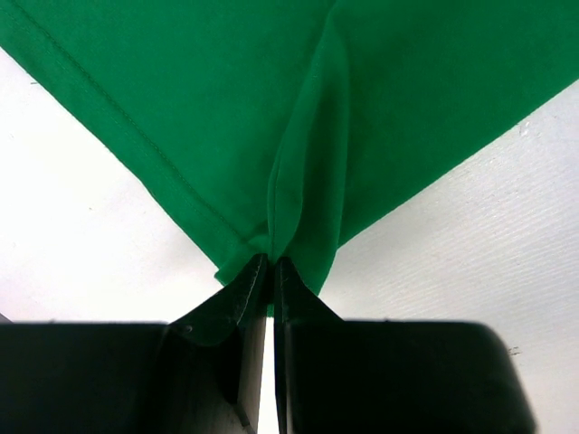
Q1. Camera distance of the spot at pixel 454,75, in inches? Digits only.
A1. 5.1

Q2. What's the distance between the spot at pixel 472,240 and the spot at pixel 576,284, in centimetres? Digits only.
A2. 5.4

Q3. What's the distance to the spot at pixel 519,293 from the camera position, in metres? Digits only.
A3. 0.172

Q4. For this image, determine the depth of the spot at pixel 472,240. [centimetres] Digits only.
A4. 16.3

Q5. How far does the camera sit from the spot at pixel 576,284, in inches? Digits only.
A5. 6.5

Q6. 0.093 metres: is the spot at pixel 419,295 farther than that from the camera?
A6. Yes

